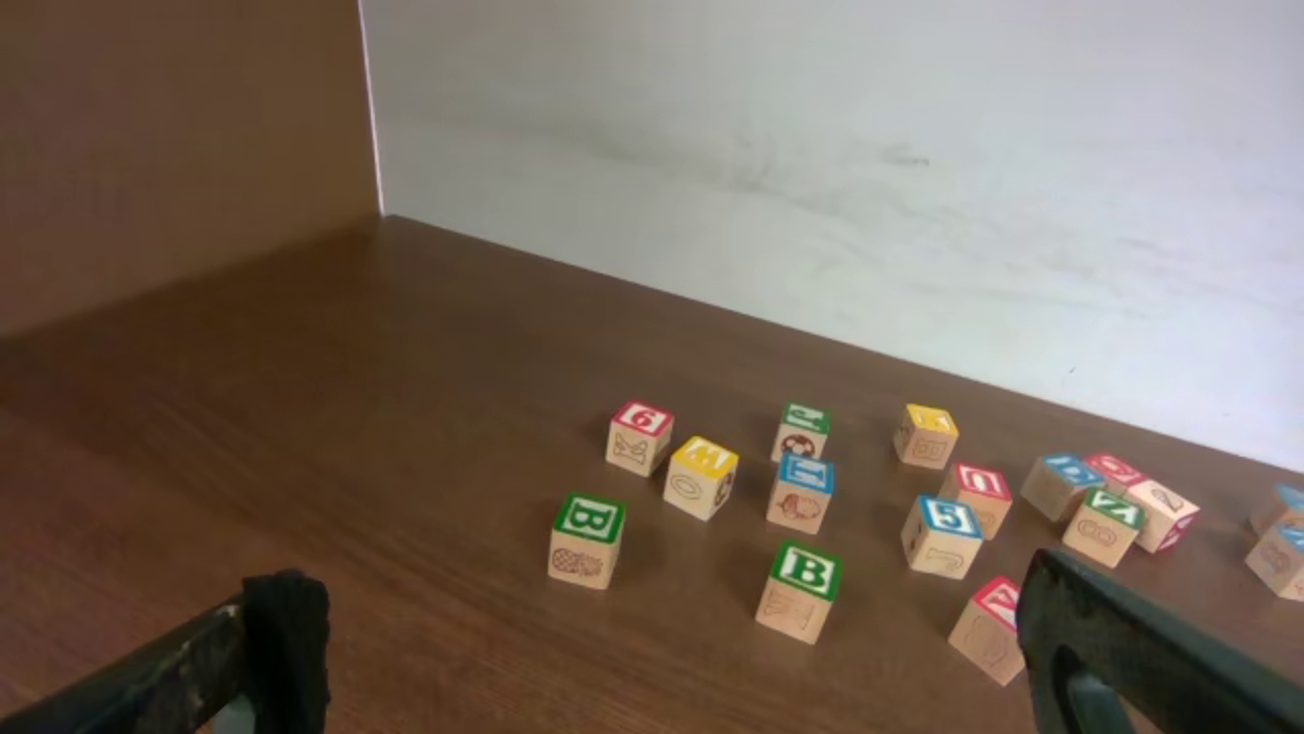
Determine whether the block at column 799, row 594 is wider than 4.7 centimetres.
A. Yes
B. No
B
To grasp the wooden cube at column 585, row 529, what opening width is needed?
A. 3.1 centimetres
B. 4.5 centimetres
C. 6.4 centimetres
A
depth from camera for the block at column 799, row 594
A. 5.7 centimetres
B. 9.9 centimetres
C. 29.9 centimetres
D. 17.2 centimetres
C
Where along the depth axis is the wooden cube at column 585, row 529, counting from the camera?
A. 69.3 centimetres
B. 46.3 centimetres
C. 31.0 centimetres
C
